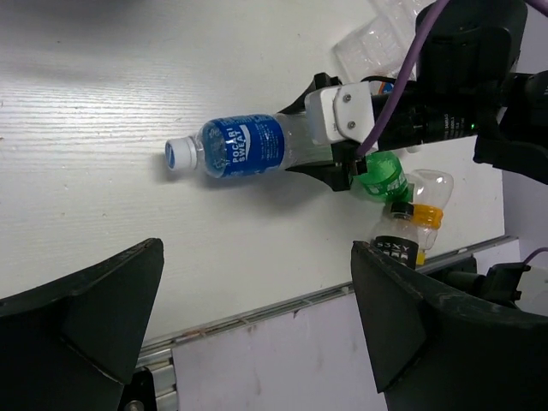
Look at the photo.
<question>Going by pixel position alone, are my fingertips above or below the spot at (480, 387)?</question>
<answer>above</answer>
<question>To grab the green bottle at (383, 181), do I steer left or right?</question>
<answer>right</answer>
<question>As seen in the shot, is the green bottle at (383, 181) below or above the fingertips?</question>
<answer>above</answer>
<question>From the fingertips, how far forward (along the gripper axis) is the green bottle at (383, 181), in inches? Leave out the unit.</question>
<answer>9.1</answer>
